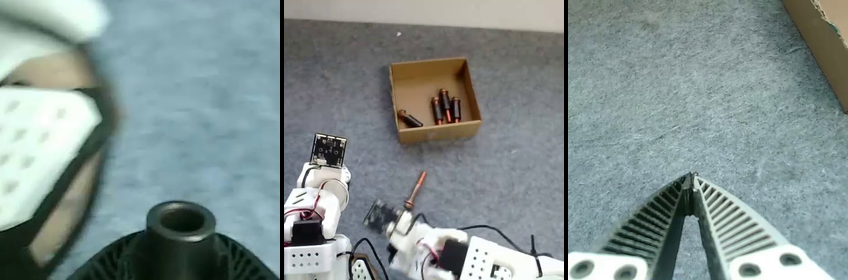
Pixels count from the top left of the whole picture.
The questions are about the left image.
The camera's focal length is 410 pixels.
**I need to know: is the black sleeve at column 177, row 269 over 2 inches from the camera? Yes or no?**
yes

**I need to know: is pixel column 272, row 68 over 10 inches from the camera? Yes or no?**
no

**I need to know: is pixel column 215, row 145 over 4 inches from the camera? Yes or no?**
yes

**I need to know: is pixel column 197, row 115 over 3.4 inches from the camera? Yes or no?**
yes

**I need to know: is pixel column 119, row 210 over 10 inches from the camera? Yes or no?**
no

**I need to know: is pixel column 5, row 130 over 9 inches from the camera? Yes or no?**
no

